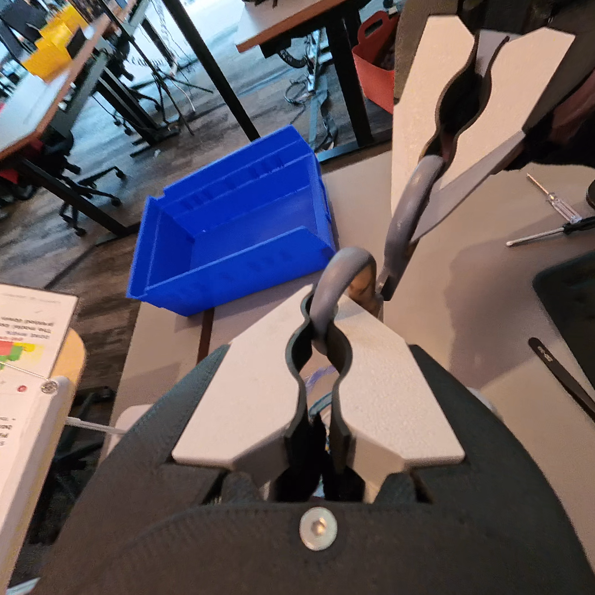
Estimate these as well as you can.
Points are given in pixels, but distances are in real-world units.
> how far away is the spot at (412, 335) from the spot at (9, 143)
~2.25 m
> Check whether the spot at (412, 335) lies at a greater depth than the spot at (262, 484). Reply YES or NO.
YES
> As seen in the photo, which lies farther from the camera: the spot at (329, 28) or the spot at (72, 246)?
The spot at (72, 246) lies farther out.
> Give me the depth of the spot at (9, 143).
It's about 1.73 m away.
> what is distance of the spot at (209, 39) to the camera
Roughly 3.56 m.
